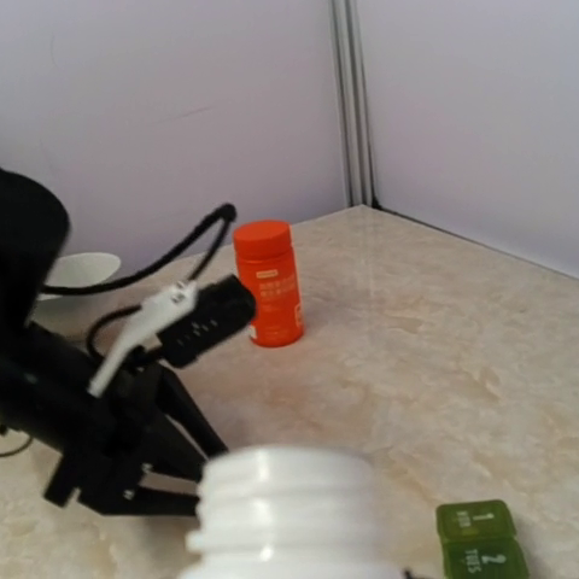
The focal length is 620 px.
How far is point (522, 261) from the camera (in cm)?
66.8
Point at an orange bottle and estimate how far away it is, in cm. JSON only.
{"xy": [261, 241], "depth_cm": 51.7}
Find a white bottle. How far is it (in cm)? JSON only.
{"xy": [285, 512], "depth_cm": 7.3}
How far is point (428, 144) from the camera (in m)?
0.807
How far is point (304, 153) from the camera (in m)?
0.908
